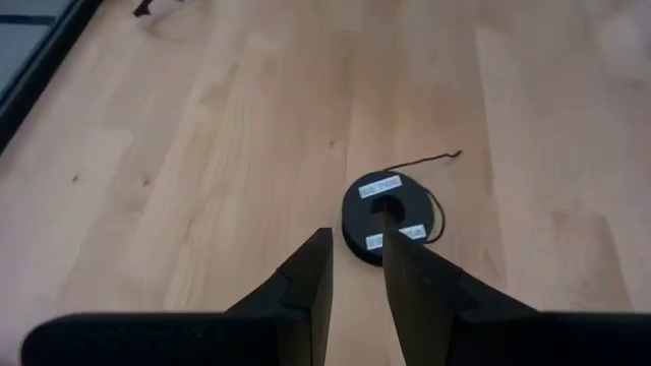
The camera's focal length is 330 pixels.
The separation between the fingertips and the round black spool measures 14.5 centimeters.
